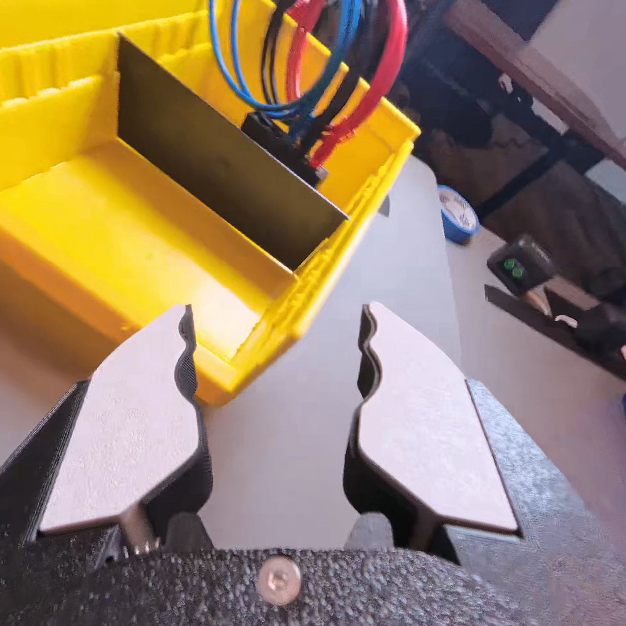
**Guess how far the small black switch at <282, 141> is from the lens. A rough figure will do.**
approximately 303 millimetres

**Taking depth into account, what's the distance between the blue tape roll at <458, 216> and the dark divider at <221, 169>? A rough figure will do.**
approximately 462 millimetres

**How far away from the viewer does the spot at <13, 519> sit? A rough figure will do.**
approximately 54 millimetres

